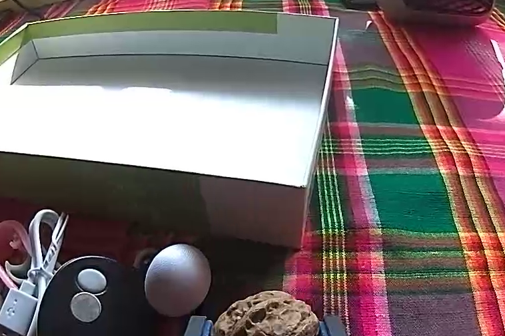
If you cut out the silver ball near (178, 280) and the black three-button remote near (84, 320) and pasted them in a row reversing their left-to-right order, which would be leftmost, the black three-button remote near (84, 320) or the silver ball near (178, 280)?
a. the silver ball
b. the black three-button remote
a.
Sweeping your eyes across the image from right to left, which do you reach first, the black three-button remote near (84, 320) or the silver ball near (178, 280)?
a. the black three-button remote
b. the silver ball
b.
